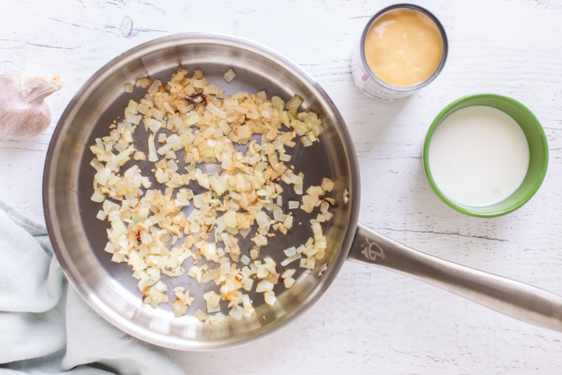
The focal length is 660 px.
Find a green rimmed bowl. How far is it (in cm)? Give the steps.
Location: (534, 151)
Edges: (491, 94), (505, 214)
Apparent size = sqrt((505 - 491)**2 + (214 - 94)**2) = 121 px
True size ~ 9.7 cm
Depth = focal length * true size / apparent size = 660 * 9.7 / 121 = 52.9 cm
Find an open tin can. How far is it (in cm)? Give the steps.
Location: (374, 81)
Edges: (362, 91), (432, 15)
Apparent size = sqrt((432 - 362)**2 + (91 - 15)**2) = 103 px
True size ~ 8.1 cm
Depth = focal length * true size / apparent size = 660 * 8.1 / 103 = 51.9 cm
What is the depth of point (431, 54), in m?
0.51
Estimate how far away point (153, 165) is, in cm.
56.7
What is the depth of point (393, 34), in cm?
51.5
